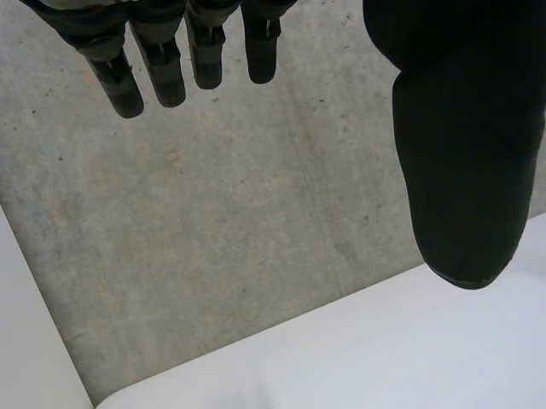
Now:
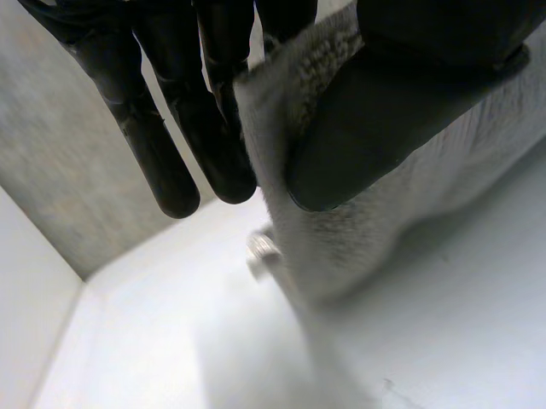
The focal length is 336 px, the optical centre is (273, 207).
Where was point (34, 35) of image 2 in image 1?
[110, 180]
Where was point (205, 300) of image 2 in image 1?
out of view
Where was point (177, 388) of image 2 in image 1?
out of view
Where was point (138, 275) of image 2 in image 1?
out of view
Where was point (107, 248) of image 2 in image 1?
[123, 373]
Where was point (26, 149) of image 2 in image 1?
[76, 272]
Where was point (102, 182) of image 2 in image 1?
[135, 310]
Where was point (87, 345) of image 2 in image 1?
out of view
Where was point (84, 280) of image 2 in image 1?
[95, 406]
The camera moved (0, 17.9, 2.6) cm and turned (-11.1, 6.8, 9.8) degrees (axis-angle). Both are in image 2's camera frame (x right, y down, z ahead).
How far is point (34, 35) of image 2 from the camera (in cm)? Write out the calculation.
In image 1: (110, 180)
Lens distortion: small
Without the rotation = (110, 180) rotated by (11.1, -6.8, -9.8) degrees = (44, 144)
Parallax in y = 144 - 35 = 109 px
Pixels from centre = 144 - 207 = -63 px
Depth = (focal length * move down - pixels from centre * move ahead) / parallax = (336 * 17.9 - (-63) * 2.6) / 109 = (6014.4 - (-163.8)) / 109 = 6178.2 / 109 = 56.7 cm
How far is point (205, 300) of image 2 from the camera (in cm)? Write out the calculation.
In image 1: out of view, so can't triangulate
Depth by eye: about 39.5 cm
